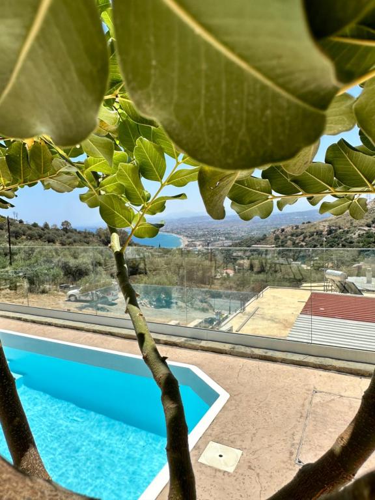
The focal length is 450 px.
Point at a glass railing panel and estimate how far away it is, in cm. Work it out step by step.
Position in the image: (247, 290)
Endpoints: (187, 290), (309, 288)
Span in the image = √((309 - 187)² + (290 - 288)²) = 122 px
Physical span ≈ 133.9 cm
Distance = focal length × physical span / span in the image = 450 × 133.9 / 122 = 493.9 cm
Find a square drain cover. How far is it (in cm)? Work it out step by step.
Position in the image: (221, 456)
Endpoints: (202, 453), (239, 459)
Span in the image = √((239 - 202)² + (459 - 453)²) = 37 px
Physical span ≈ 26.5 cm
Distance = focal length × physical span / span in the image = 450 × 26.5 / 37 = 322.3 cm
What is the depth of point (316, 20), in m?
1.206
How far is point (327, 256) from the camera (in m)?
4.544
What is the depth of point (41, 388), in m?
4.879
